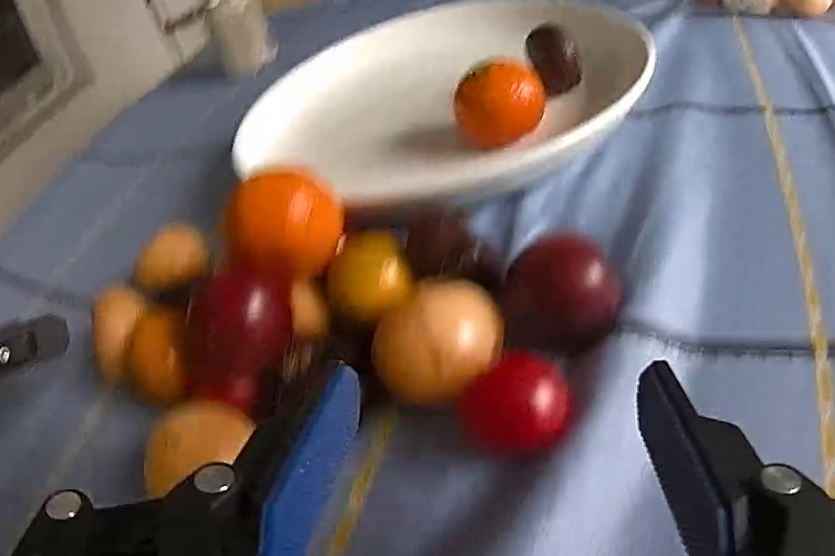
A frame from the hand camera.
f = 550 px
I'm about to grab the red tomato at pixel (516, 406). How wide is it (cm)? 3 cm
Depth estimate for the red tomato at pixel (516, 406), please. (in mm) 153 mm
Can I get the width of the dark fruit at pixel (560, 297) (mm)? 40 mm
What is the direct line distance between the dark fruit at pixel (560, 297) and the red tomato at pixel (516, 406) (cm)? 4 cm
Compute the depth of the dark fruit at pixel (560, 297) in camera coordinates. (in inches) 7 in
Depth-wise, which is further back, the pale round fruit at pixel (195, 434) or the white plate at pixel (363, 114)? the white plate
